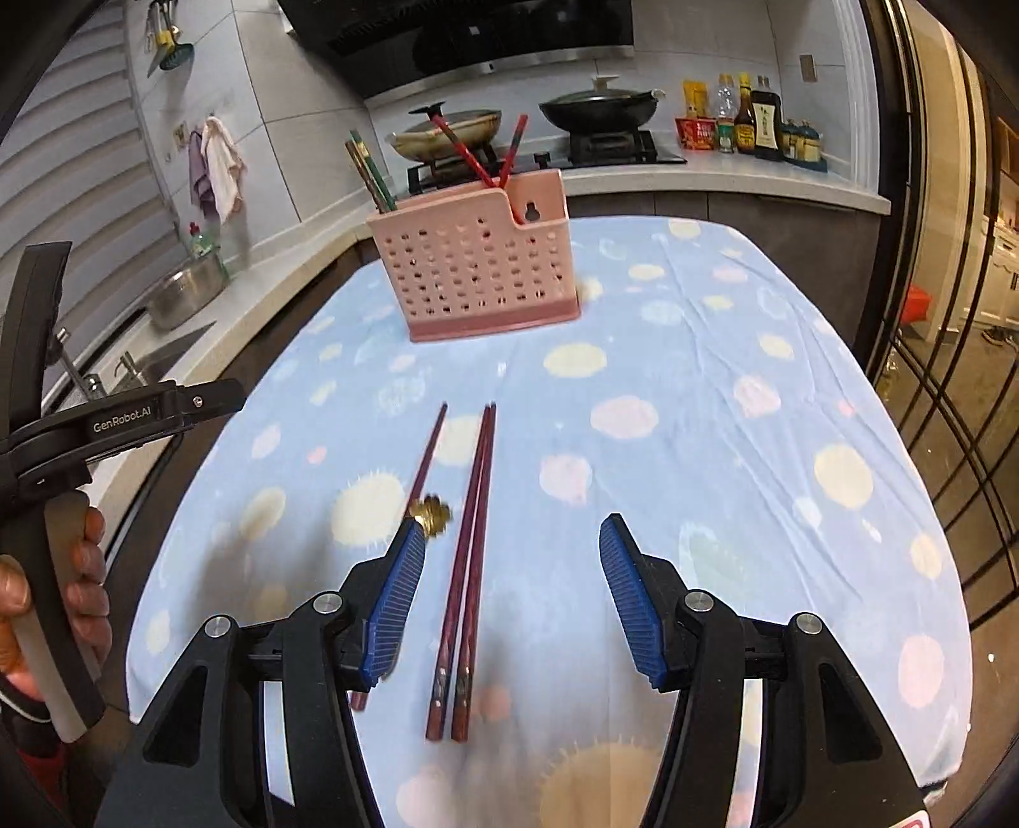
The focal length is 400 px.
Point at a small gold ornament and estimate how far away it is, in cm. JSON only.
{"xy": [434, 514], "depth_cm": 23.9}
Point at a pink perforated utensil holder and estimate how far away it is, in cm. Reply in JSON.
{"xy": [478, 268], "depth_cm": 34.5}
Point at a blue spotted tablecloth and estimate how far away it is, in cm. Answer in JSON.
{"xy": [701, 395], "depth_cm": 27.5}
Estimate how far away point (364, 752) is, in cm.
14.4
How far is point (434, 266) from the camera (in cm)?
34.6
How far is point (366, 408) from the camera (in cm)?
34.6
